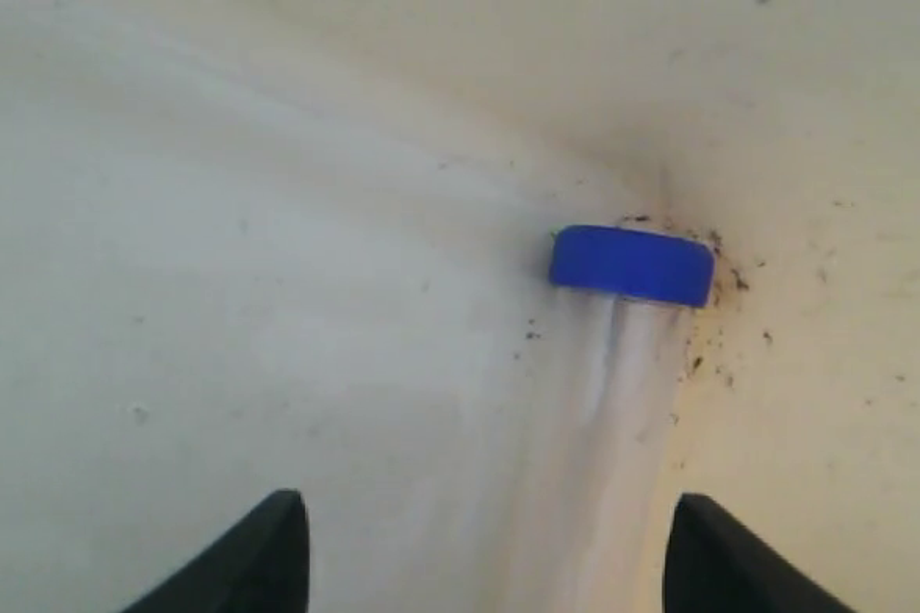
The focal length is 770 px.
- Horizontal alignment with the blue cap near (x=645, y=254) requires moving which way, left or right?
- My answer: right.
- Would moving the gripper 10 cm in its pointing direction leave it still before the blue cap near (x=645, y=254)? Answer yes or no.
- no
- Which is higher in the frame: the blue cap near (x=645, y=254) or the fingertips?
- The blue cap near (x=645, y=254) is higher in the frame.
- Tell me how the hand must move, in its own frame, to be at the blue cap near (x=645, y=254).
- You'd move 3.0 cm to the right, 3.6 cm up and 4.4 cm forward.
